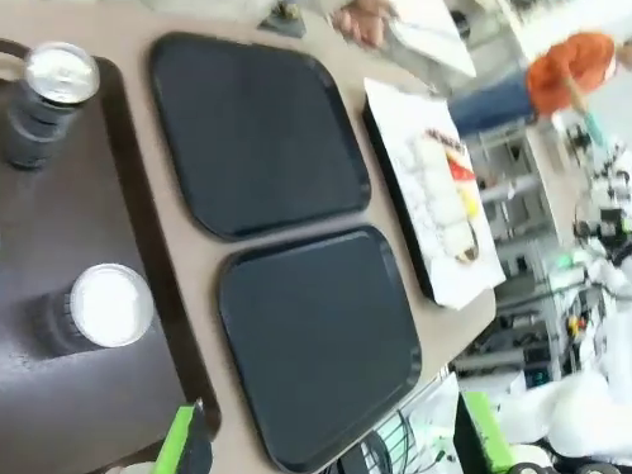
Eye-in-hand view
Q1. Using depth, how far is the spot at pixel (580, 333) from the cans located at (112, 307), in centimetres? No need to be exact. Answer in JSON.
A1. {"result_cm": 256}

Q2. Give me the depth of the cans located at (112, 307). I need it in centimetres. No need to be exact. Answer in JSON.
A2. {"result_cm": 26}

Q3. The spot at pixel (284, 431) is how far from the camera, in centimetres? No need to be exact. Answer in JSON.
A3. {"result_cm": 47}

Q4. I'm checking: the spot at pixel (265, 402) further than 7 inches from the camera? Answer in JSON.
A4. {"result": true}

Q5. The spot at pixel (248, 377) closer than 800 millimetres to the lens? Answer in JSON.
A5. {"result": true}

